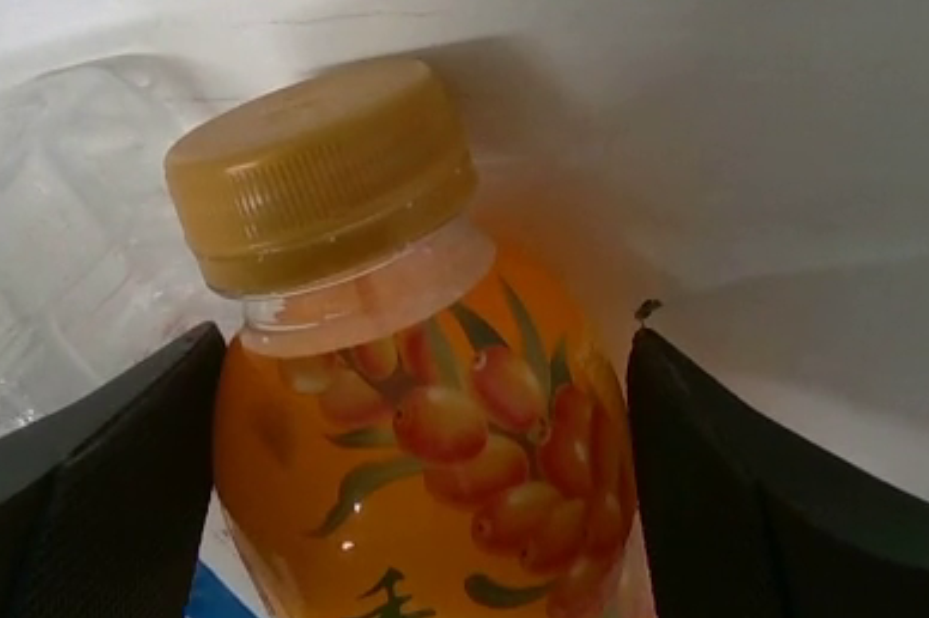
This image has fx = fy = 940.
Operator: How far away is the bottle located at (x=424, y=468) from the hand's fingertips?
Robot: Approx. 1.6 inches.
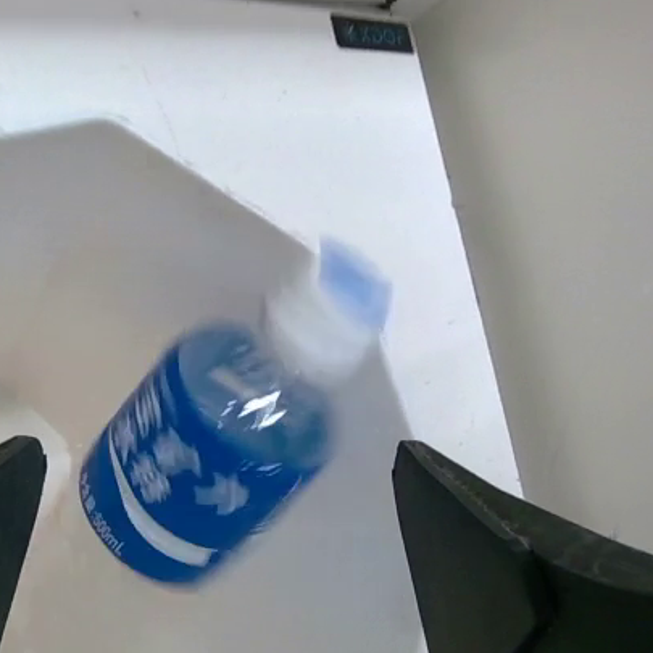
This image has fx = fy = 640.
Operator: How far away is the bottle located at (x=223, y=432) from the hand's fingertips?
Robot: Approx. 3.2 inches.
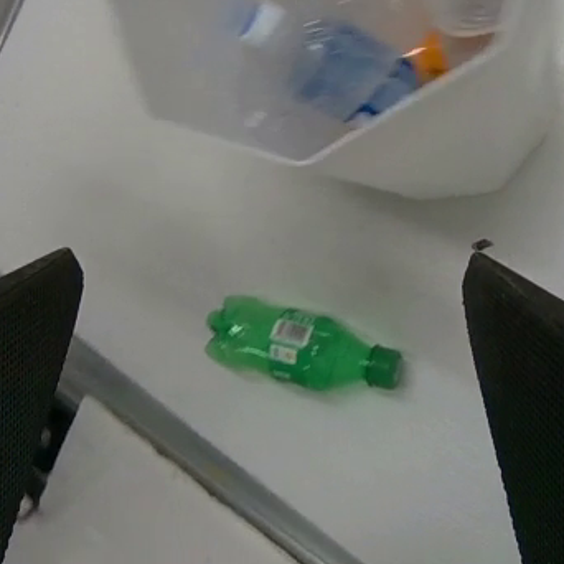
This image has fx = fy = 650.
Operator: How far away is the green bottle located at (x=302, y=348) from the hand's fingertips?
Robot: Approx. 13.9 inches.
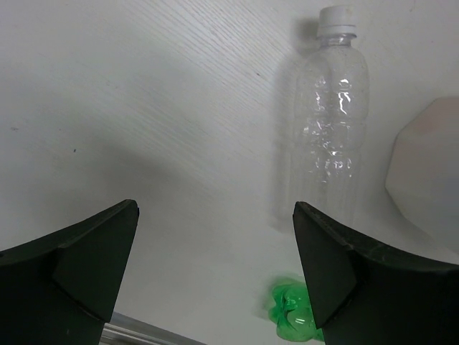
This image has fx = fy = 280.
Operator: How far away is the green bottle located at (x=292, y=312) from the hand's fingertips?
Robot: Approx. 8.6 inches.
